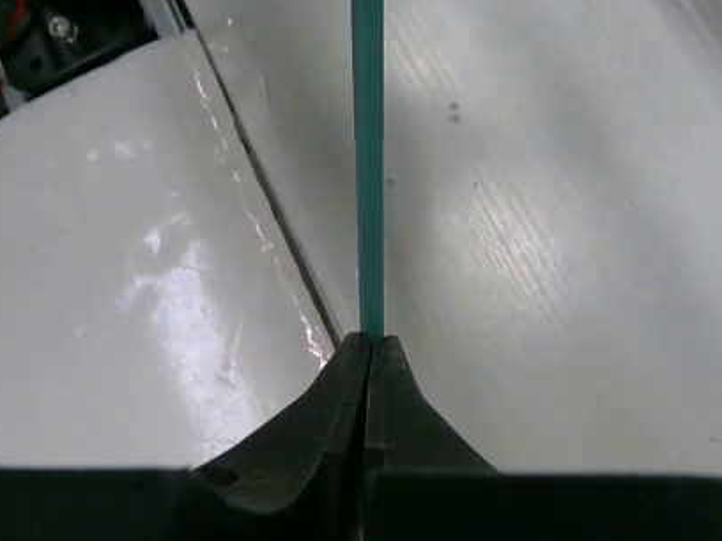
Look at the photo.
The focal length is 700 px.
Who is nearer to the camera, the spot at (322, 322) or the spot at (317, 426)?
the spot at (317, 426)
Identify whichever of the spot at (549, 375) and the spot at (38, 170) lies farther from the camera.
the spot at (38, 170)
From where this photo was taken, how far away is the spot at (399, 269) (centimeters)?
roughly 28.4 cm
